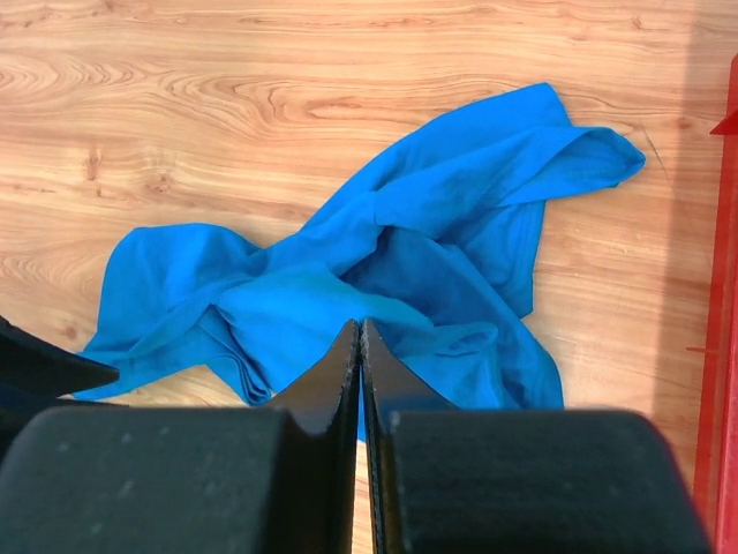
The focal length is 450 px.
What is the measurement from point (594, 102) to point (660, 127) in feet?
0.157

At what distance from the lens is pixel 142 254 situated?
348 mm

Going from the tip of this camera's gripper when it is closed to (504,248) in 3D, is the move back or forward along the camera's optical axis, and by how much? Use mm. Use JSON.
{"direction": "forward", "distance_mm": 171}

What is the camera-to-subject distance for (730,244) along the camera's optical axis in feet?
0.855

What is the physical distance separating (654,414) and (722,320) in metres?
0.074

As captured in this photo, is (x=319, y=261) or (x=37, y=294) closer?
(x=319, y=261)

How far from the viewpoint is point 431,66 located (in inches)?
14.36

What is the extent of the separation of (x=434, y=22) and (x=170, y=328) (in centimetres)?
32.6

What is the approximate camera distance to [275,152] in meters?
0.396

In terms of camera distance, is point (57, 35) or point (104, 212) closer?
point (104, 212)

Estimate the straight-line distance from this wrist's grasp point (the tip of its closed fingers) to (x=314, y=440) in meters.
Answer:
0.106

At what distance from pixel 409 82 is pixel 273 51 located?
0.137 meters

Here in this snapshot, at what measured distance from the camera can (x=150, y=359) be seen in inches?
14.31

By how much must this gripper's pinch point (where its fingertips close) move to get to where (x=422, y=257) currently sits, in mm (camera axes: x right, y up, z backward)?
(43, 33, -171)

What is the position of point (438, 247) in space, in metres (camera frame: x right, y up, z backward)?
(0.053, 0.019, -0.315)

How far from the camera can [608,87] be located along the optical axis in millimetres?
324

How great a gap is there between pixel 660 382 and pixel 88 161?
54.3 centimetres

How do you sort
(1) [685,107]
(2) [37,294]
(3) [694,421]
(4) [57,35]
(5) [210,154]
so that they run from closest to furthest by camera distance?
(3) [694,421] < (1) [685,107] < (5) [210,154] < (2) [37,294] < (4) [57,35]

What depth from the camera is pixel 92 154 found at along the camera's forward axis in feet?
1.496

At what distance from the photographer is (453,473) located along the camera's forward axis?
0.032m

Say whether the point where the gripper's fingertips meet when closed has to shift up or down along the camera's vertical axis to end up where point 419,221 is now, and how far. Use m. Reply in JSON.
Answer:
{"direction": "up", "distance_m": 0.058}

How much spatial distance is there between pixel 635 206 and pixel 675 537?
1.096 feet

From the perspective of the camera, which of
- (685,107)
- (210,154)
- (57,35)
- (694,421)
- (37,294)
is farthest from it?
(57,35)

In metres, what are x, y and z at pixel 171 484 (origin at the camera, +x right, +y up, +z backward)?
(-0.014, -0.015, -0.031)

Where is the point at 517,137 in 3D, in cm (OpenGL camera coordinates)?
(10.5, 9.4, -30.5)

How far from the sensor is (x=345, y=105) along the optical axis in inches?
15.04

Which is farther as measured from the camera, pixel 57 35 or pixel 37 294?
pixel 57 35
